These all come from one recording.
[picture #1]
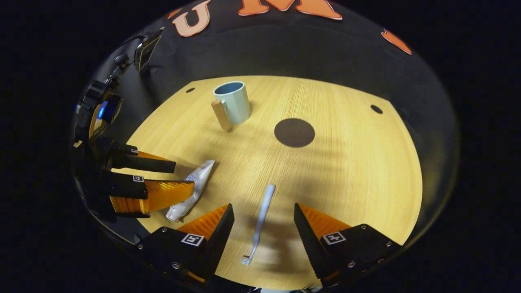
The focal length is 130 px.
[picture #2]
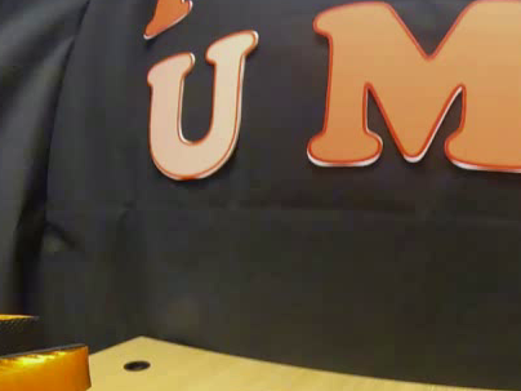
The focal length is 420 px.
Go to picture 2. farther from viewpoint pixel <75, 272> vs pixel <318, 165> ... pixel <75, 272>
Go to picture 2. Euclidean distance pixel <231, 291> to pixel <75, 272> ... 487 mm
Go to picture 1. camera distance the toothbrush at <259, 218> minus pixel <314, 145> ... -57 mm
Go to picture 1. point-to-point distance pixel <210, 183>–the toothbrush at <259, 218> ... 110 mm
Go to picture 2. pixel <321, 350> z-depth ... 579 mm
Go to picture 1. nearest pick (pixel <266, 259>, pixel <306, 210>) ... pixel <306, 210>
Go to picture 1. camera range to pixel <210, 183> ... 223 mm
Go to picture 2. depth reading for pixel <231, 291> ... 676 mm
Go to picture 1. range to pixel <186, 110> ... 372 mm
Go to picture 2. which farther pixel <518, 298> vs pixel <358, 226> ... pixel <358, 226>
